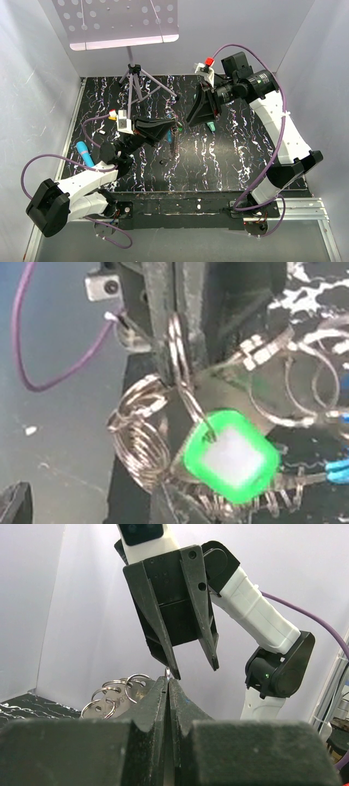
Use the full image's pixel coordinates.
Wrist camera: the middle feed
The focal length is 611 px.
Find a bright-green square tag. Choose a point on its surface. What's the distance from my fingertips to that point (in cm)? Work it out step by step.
Where the fingertips would meet: at (91, 497), depth ≈ 14.9 cm
Bright-green square tag: at (228, 461), depth ≈ 15.7 cm
Ahead = object depth - fingertip depth = 15.7 - 14.9 = 0.8 cm
Right of the fingertips ≈ 3.5 cm
Down from the fingertips ≈ -0.8 cm
Straight-line distance = √(ahead² + right² + down²) = √(0.8² + 3.5² + (-0.8)²) = 3.7 cm
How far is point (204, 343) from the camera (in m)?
0.159
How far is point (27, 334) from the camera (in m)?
0.795
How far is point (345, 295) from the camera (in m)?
0.574
